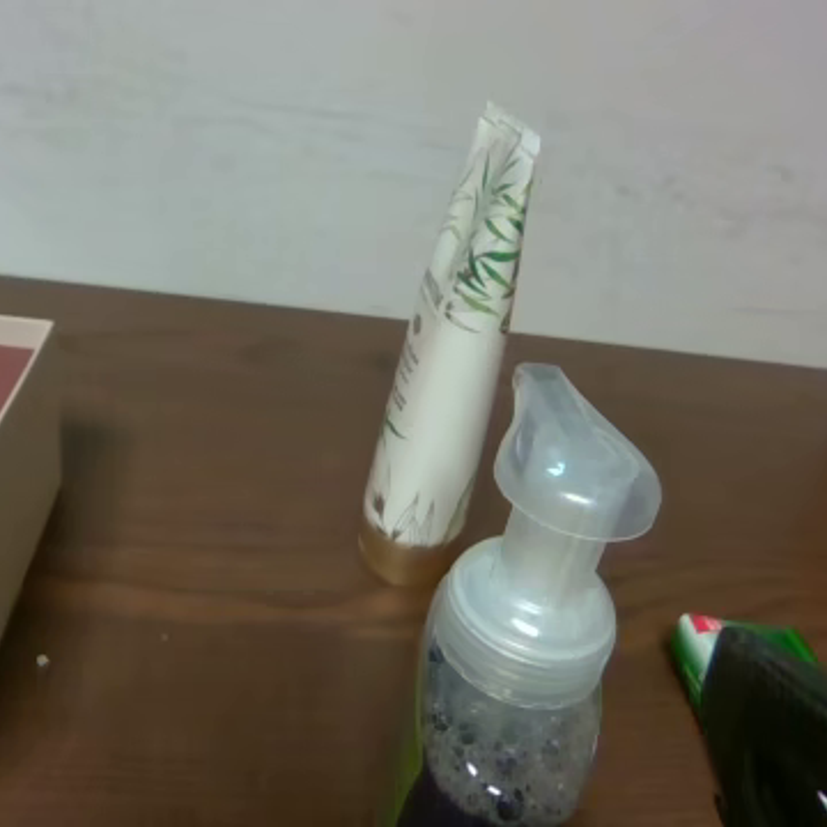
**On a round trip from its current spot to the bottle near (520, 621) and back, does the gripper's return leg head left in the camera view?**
yes

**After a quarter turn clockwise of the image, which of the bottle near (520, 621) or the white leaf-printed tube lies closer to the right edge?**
the white leaf-printed tube

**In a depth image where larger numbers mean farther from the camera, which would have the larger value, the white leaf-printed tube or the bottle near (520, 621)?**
the white leaf-printed tube

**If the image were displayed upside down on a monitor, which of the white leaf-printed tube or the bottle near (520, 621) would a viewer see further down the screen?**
the white leaf-printed tube

